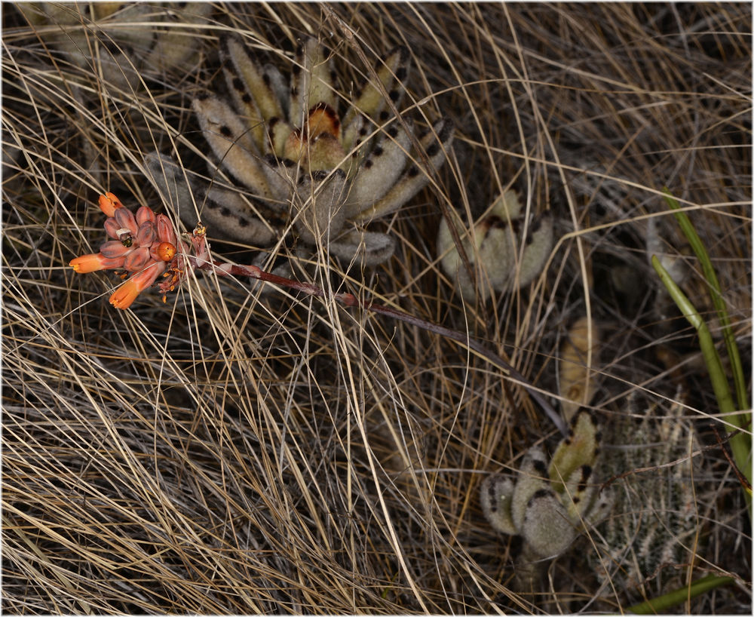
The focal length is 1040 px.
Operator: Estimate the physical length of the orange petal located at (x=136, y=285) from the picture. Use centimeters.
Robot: Somewhere around 1.5 centimeters.
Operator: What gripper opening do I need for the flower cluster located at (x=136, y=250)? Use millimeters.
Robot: About 25 millimeters.
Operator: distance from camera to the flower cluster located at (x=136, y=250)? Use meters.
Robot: Somewhere near 0.234 meters.
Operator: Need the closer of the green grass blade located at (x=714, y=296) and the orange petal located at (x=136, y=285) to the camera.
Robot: The closer one is the orange petal.
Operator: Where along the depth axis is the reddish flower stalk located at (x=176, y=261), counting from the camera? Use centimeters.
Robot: 24.8 centimeters, roughly.
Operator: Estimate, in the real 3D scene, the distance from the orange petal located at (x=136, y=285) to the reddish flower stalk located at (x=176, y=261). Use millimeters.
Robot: Around 17 millimeters.
